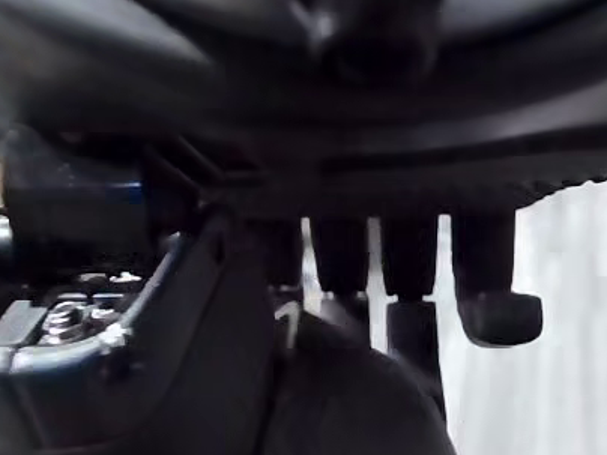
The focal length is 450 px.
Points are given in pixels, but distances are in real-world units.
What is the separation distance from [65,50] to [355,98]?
1.26 inches

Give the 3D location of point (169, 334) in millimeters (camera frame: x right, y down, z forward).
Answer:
(-15, 12, 49)

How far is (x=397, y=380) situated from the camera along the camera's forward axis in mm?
70

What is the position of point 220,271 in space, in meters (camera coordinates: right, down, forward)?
(-0.011, 0.006, 0.058)

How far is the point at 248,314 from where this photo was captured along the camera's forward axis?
0.202ft

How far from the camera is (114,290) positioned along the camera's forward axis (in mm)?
53

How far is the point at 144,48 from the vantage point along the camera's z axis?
5.3 cm

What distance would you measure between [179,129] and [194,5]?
14 millimetres

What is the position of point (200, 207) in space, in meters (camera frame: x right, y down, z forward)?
(-0.014, -0.002, 0.062)

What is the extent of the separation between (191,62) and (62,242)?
0.03 m

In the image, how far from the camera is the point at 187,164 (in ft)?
0.20

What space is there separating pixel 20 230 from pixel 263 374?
0.04 m

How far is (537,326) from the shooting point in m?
0.12

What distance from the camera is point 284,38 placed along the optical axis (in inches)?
2.07

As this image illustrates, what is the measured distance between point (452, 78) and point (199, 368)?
0.148 ft

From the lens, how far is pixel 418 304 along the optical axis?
143 mm

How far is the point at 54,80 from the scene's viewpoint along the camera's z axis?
0.06 metres
